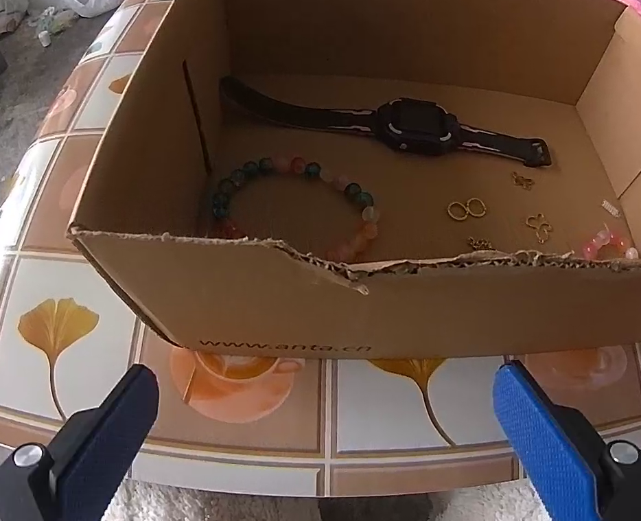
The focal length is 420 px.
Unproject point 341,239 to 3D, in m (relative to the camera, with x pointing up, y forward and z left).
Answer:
(0.012, 0.237, -0.012)

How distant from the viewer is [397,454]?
183 mm

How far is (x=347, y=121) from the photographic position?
0.898 ft

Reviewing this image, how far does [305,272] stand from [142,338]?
133mm

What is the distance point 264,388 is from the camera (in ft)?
0.644

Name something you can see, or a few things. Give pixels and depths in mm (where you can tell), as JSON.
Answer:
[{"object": "table", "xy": [63, 323], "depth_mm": 204}, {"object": "black watch", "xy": [413, 134], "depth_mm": 258}, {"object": "open cardboard box", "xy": [462, 309], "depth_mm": 136}, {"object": "multicolour bead bracelet", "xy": [296, 199]}, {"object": "pink bead bracelet", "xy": [612, 241]}]

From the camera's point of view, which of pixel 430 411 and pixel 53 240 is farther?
pixel 53 240

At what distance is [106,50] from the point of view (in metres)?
0.320

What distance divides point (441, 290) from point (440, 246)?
0.123 metres

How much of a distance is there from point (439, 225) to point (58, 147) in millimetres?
273

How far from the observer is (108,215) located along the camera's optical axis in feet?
0.402

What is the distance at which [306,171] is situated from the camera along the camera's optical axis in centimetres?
25.2

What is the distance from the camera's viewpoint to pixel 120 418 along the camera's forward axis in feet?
0.281

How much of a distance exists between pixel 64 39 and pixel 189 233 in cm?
147.1

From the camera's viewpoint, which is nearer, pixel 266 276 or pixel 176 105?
pixel 266 276

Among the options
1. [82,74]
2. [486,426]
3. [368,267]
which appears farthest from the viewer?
[82,74]

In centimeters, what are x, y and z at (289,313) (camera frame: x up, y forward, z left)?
(-1.8, 14.4, 1.0)

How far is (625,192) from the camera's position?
251 mm
